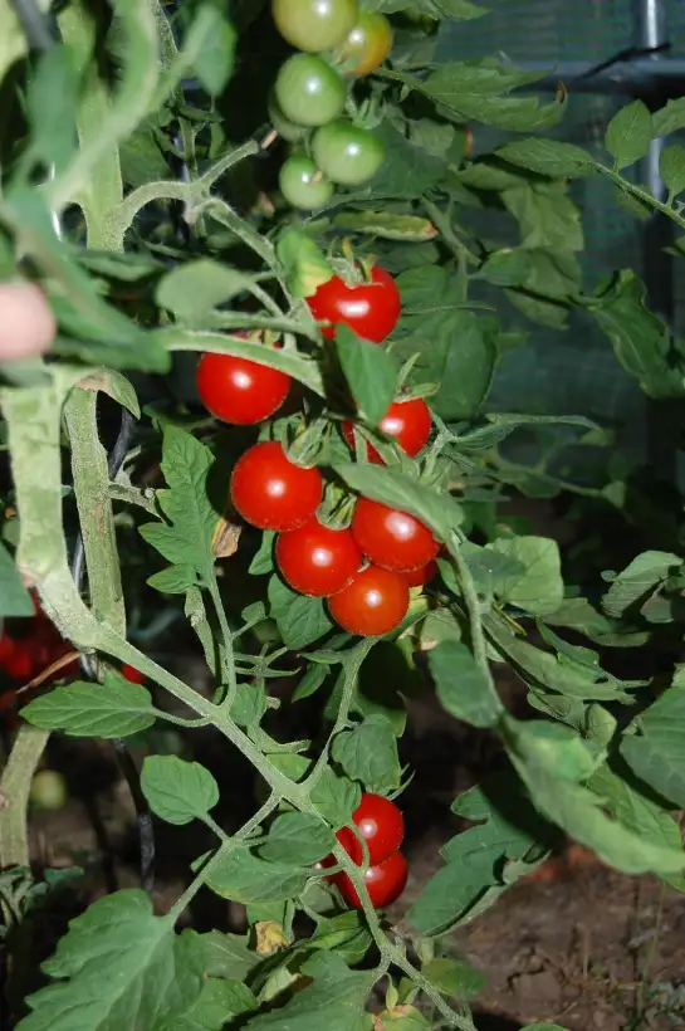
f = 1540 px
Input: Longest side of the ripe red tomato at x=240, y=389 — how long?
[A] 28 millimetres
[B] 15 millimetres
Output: A
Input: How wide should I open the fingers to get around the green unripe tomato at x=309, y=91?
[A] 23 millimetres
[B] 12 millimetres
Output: A
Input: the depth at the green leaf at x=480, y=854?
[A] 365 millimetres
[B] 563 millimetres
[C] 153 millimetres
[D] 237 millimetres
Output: B
